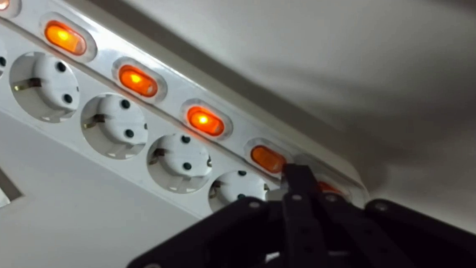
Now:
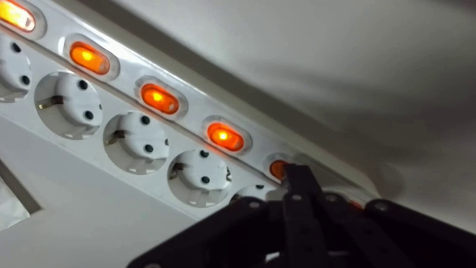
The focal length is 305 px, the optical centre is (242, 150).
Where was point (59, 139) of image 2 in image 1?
[35, 122]
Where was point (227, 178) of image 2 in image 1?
[208, 163]
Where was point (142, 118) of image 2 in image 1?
[123, 102]
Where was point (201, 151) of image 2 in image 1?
[182, 136]
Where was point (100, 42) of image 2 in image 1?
[77, 21]
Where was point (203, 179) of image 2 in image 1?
[185, 165]
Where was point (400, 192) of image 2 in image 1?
[390, 188]
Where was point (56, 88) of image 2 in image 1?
[34, 70]
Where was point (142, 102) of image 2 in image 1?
[120, 84]
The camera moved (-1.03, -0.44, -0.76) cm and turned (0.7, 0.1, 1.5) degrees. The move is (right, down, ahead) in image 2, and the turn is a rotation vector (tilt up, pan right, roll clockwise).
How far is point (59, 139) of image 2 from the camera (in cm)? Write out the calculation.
Match in image 1: (35, 122)
Lens distortion: small
Without the rotation = (35, 122) rotated by (-0.7, -0.1, -1.5) degrees = (34, 131)
Shift in x = 34 - 59 = -25 px
Pixels from centre = 34 - 242 = -208 px
Depth = (focal length * move right - pixels from centre * move ahead) / shift = (305 * (-1.03) - (-208) * (-0.76)) / (-25) = (-314.15 - 158.08) / (-25) = -472.23 / (-25) = 18.9 cm
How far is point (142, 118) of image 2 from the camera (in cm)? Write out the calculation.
Match in image 1: (123, 102)
Lens distortion: small
Without the rotation = (123, 102) rotated by (-0.7, -0.1, -1.5) degrees = (121, 109)
Shift in x = 121 - 142 = -21 px
Pixels from centre = 121 - 242 = -121 px
Depth = (focal length * move right - pixels from centre * move ahead) / shift = (305 * (-1.03) - (-121) * (-0.76)) / (-21) = (-314.15 - 91.96) / (-21) = -406.11 / (-21) = 19.3 cm
